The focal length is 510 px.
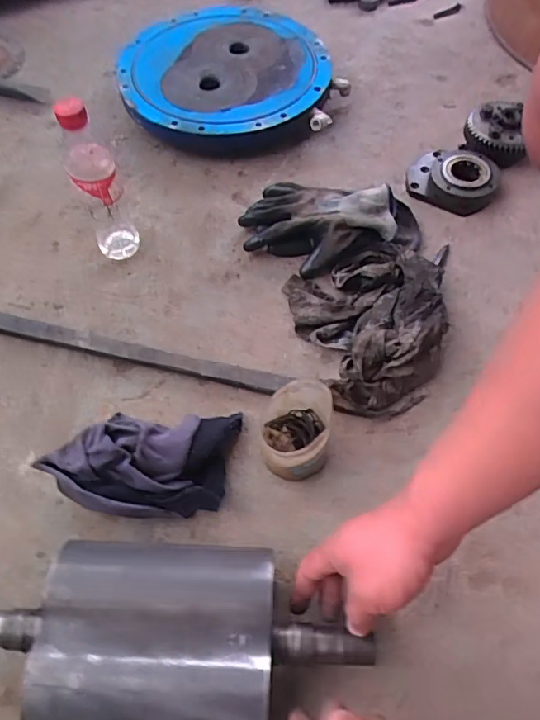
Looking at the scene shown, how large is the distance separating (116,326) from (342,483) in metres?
0.36

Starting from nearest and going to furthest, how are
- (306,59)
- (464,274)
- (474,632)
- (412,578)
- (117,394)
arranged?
(412,578) < (474,632) < (117,394) < (464,274) < (306,59)

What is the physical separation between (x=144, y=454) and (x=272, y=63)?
2.474 feet

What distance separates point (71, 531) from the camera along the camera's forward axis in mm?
554

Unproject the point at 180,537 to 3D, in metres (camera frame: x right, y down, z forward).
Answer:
(-0.094, 0.188, 0.543)

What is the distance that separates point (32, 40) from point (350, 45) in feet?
2.23

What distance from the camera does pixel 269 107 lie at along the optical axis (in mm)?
842

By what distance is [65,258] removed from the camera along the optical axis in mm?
749

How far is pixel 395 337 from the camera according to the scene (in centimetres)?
59.8

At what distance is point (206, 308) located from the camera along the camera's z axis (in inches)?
27.87

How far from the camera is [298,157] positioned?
2.839ft

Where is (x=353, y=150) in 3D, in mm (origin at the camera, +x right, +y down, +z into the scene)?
(142, -354, 869)

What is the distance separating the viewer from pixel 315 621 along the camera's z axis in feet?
1.56

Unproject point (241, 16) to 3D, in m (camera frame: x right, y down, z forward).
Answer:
(-0.057, -0.691, 1.037)

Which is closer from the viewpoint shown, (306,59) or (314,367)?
(314,367)

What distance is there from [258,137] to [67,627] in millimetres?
722

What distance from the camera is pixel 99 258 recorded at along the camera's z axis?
75.3 centimetres

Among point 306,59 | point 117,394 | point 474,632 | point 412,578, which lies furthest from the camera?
point 306,59

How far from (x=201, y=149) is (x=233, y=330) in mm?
360

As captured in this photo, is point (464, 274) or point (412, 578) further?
point (464, 274)

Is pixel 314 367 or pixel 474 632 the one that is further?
pixel 314 367

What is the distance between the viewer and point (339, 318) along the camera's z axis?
0.66 meters

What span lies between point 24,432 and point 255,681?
0.39m
